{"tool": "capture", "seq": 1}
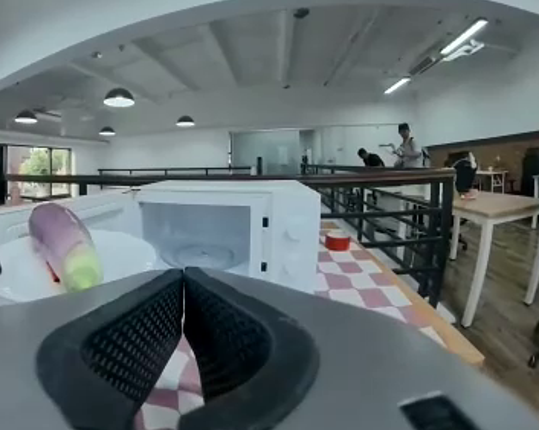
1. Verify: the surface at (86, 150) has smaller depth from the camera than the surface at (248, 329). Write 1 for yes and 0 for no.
0
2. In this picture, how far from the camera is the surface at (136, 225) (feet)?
around 1.7 ft
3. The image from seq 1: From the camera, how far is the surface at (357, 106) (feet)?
around 17.6 ft
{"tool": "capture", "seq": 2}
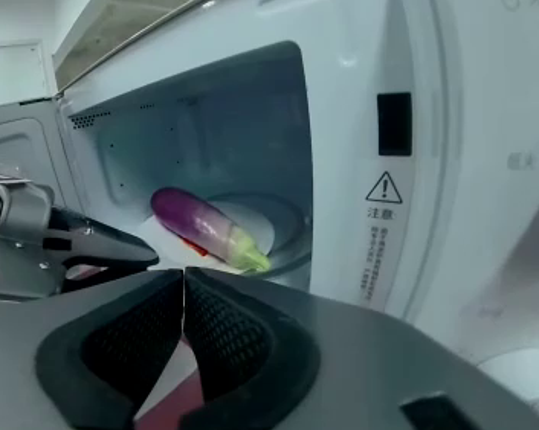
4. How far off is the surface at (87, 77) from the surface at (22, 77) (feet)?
around 11.4 ft
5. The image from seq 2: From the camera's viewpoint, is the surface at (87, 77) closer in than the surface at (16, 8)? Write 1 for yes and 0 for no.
1
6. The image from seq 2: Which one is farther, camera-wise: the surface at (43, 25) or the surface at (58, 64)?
the surface at (58, 64)
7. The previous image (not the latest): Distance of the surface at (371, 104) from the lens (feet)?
around 17.7 ft
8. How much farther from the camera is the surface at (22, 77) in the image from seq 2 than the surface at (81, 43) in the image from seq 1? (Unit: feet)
1.1 ft
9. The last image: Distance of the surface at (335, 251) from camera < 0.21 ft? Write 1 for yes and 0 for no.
0
